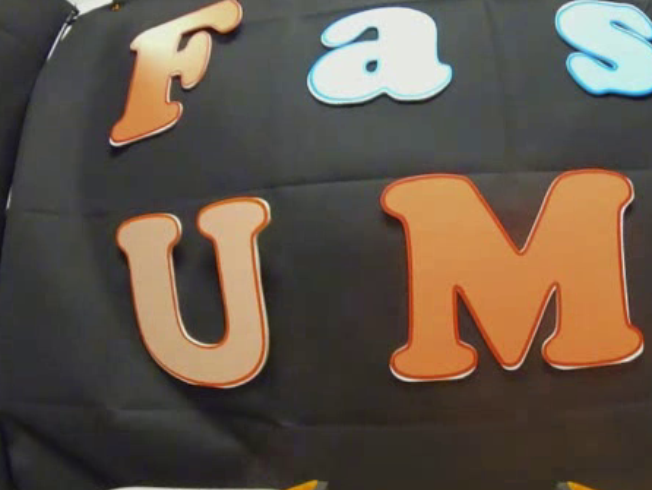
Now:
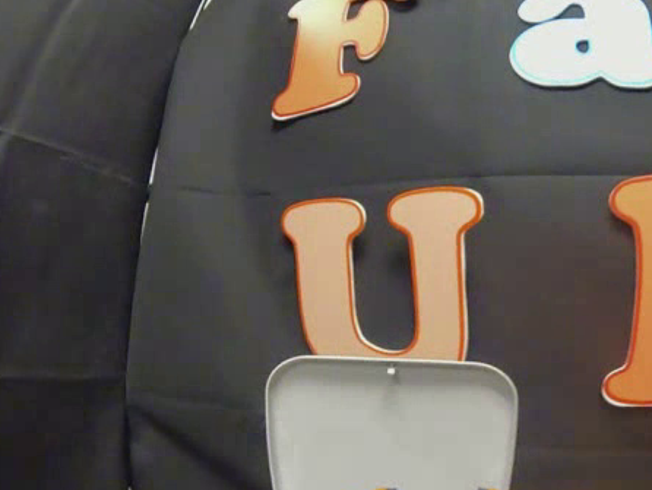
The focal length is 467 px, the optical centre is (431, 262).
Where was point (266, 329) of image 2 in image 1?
[109, 334]
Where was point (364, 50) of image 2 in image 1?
[188, 79]
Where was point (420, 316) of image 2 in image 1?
[228, 313]
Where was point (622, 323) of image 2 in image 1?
[401, 308]
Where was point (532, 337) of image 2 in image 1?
[326, 324]
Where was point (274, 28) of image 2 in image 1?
[118, 58]
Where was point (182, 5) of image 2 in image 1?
[41, 38]
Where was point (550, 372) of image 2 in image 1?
[344, 354]
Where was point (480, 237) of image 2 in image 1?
[275, 240]
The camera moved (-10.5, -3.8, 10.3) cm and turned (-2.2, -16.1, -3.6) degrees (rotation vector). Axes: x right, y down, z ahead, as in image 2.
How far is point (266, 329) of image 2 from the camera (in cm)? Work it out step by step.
In image 1: (109, 334)
Lens distortion: too large to triangulate
Estimated depth: about 73.5 cm
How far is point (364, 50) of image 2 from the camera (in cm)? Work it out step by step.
In image 1: (188, 79)
Lens distortion: too large to triangulate
Estimated depth: about 77.5 cm
